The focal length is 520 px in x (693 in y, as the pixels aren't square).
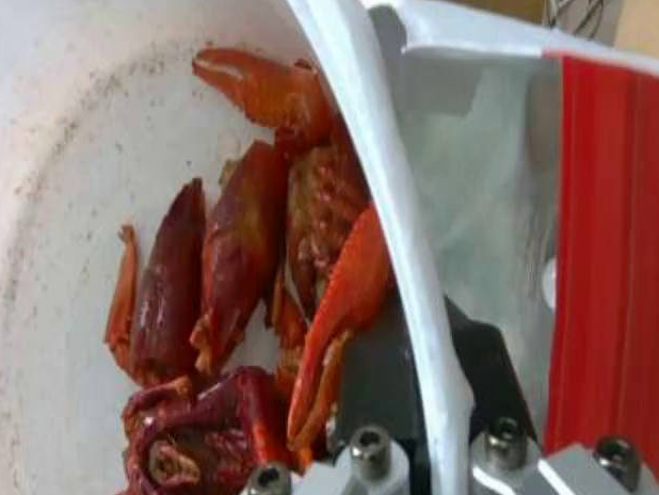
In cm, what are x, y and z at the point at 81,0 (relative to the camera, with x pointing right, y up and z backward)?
(-8.2, 6.1, -18.2)

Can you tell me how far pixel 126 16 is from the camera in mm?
183

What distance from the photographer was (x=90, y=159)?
0.200 metres

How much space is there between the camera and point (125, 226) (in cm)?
20.0

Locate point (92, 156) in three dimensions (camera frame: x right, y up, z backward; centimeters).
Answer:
(-8.6, 2.5, -20.0)

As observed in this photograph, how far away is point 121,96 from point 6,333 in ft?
0.264

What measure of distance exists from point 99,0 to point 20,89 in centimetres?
3.9

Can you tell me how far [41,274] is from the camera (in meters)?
0.205

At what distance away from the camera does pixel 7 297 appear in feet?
0.672

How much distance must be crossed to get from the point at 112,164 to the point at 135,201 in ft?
0.042

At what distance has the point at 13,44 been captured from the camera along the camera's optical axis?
0.615 ft

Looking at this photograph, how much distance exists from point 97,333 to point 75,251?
2.4 centimetres

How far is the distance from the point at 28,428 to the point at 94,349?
0.033 meters

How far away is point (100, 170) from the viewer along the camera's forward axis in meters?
0.200

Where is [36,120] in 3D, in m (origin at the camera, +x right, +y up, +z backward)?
(-0.104, 0.034, -0.196)

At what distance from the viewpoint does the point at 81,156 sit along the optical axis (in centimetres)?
20.0

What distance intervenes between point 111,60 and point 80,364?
85mm

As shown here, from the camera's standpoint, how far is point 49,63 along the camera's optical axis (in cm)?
19.0
